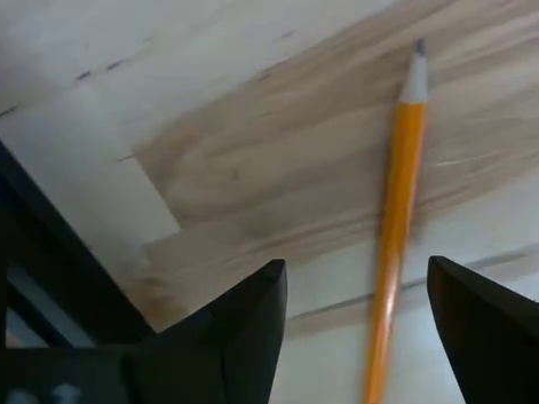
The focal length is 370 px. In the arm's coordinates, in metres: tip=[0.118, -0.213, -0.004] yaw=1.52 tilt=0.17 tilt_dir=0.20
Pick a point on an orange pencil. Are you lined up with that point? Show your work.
Orange pencil: at (413, 97)
Where the gripper would land: (349, 237)
Gap right in the image ≈ 0.017 m
Gap up in the image ≈ 0.047 m
Image right, in the arm's axes = (cos(yaw), sin(yaw)) = (cos(1.52), sin(1.52)) = (0.051, 0.999)
Image up, in the arm's axes = (-sin(yaw), cos(yaw)) = (-0.999, 0.051)
Move = gap right × image right + gap up × image up = 0.017 × (0.051, 0.999) + 0.047 × (-0.999, 0.051) = (-0.046, 0.019) m
Goal = tip + move = (0.118, -0.213) + (-0.046, 0.019) = (0.072, -0.194) m
Length of the move = √((-0.046)² + 0.019²) = 0.050 m
Lined up (within 0.02 m)? 0.050 ≥ 0.02, so no
